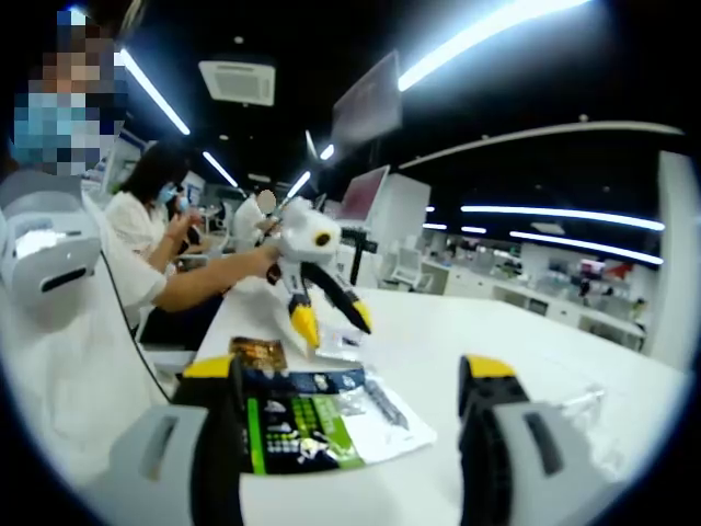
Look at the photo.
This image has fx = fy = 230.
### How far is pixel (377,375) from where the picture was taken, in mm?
~230 millimeters

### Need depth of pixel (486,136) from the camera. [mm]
~2405 millimeters

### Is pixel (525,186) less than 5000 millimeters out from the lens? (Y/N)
Y

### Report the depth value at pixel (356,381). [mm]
~207 millimeters

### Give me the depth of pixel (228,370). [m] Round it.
~0.08 meters

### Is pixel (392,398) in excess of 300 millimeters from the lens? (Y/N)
N

